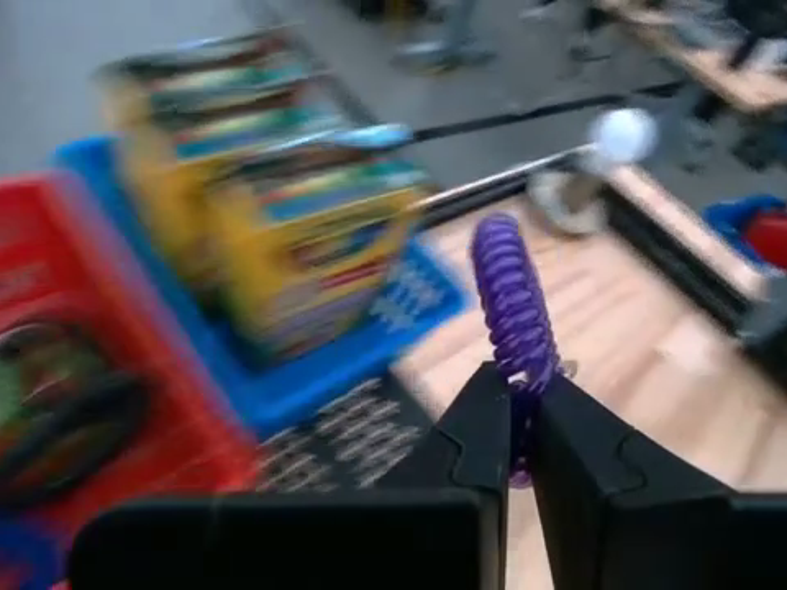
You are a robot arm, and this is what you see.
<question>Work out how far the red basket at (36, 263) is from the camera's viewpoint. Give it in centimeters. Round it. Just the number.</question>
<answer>22</answer>
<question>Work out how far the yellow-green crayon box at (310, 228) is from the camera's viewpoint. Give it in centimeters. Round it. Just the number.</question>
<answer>19</answer>
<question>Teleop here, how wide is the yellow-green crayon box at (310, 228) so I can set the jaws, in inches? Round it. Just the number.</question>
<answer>3</answer>
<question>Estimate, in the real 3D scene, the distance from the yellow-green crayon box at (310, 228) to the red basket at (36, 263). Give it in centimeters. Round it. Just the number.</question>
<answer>13</answer>
